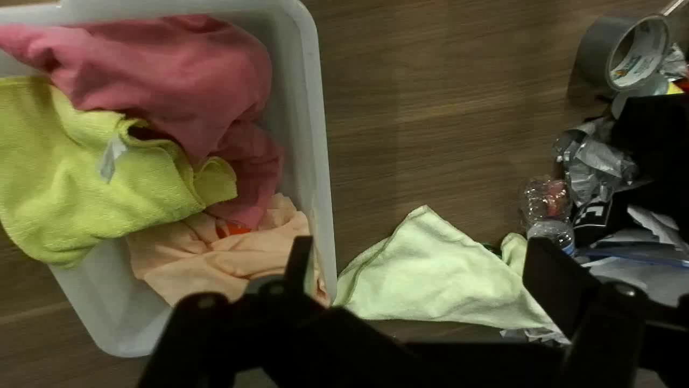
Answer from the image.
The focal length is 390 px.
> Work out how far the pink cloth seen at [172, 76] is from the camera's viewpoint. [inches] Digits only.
11.9
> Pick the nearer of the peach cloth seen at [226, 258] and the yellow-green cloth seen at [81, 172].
yellow-green cloth
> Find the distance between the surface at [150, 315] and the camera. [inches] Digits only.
18.8
